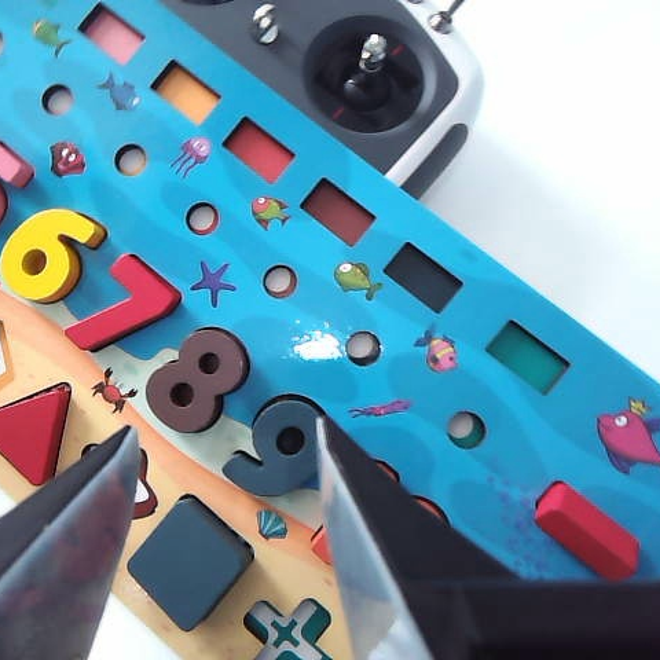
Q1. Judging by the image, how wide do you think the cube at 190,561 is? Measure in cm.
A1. 3.3 centimetres

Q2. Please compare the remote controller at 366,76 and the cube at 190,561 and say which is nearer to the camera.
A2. The cube

